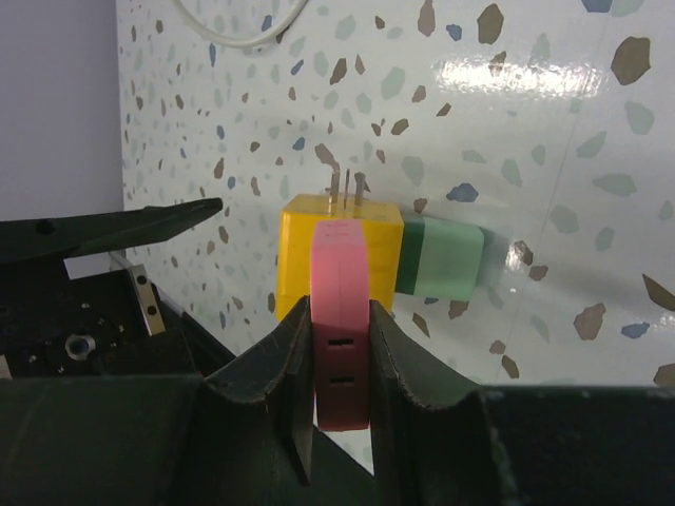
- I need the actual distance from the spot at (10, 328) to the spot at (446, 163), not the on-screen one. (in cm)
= 24.0
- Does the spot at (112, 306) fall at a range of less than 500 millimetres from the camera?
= yes
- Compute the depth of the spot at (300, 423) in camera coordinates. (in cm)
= 10.0
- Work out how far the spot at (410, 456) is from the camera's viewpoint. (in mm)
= 63
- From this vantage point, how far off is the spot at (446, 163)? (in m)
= 0.244
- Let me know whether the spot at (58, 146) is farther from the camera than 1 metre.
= no
